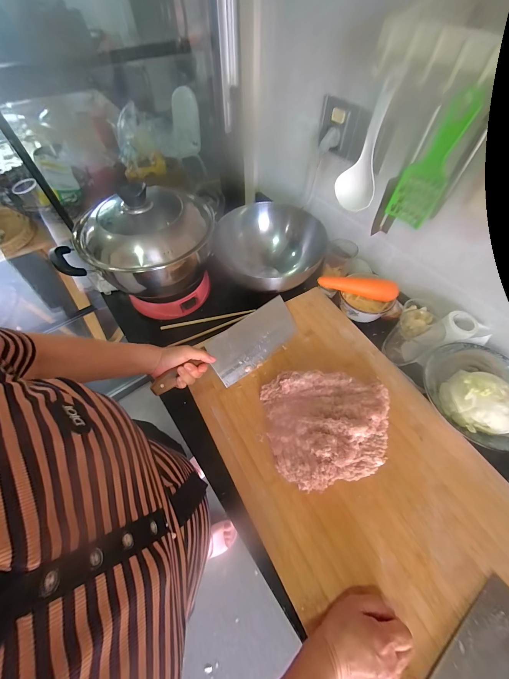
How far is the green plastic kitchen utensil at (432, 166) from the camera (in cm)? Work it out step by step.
Endpoints: (477, 85), (406, 225)
Physical size ≈ 22.7 cm
Size in the image = √((477 − 406)² + (225 − 85)²) = 157 px
Focal length ≈ 250 px
Distance = focal length × physical size / size in the image = 250 × 22.7 / 157 = 36.1 cm
